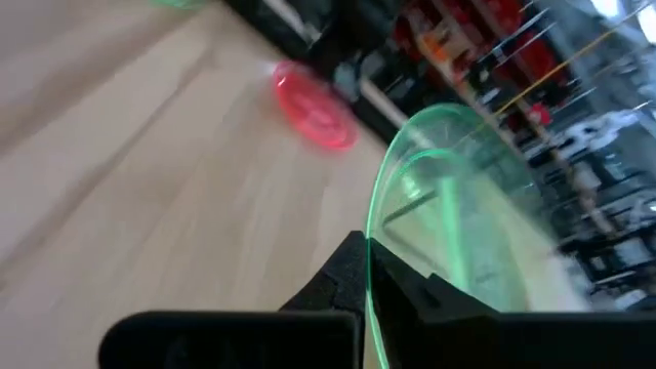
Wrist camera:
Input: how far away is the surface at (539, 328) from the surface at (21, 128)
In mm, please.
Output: About 280 millimeters apart.
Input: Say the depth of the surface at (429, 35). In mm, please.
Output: Close to 2665 millimeters.
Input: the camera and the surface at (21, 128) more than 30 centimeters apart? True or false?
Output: false
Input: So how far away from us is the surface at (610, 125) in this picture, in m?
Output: Roughly 2.758 meters from the viewpoint.
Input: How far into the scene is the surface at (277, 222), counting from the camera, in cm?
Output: 31.1 centimeters, roughly.
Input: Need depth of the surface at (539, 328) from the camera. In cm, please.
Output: Around 3.4 centimeters.
